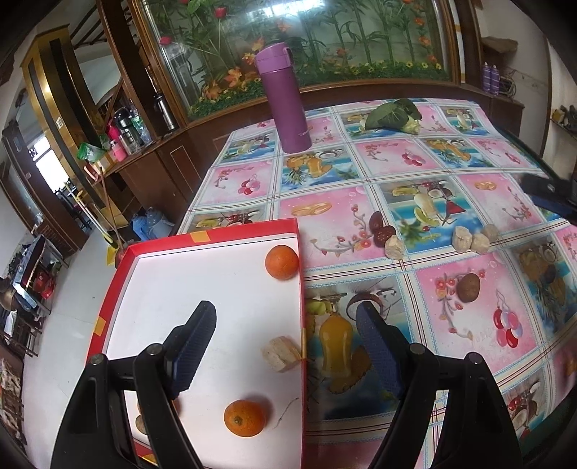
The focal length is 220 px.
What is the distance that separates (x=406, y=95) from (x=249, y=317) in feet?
4.615

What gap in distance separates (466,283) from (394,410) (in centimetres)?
12.6

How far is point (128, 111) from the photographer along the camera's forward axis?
113.5cm

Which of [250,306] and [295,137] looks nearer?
[250,306]

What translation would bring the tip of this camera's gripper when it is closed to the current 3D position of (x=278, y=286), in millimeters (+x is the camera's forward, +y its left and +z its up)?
(91, 8, -8)

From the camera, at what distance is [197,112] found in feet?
3.839

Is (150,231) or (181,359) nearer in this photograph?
(181,359)

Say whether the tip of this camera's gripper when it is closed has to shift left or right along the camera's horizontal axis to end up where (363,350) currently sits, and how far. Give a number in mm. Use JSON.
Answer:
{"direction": "right", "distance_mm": 65}

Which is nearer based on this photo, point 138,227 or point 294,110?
point 294,110

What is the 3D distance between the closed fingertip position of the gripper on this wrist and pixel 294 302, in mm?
78

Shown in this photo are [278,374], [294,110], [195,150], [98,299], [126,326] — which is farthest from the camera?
[98,299]

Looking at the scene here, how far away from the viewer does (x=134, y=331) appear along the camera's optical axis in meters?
0.212

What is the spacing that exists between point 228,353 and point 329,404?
0.100 metres

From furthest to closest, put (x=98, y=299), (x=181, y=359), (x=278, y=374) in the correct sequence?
(x=98, y=299) → (x=278, y=374) → (x=181, y=359)

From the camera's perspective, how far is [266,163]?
42.3cm

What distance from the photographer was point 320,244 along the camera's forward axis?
0.253 m

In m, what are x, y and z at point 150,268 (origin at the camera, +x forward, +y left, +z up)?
(0.278, 0.197, -0.036)

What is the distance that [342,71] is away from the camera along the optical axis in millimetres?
969

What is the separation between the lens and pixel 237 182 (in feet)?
1.298

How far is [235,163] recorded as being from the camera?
44.8cm

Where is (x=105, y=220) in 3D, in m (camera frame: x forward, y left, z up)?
(1.629, 1.763, 0.230)

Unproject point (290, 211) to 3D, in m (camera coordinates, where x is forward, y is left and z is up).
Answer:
(0.304, -0.006, 0.045)

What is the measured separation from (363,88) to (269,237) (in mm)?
1200

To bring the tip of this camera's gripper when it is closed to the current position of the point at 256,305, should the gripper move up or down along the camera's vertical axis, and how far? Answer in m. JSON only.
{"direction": "down", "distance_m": 0.025}

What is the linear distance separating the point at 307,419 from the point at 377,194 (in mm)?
274

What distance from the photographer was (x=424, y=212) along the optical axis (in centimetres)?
24.0

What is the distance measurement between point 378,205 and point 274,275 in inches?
6.47
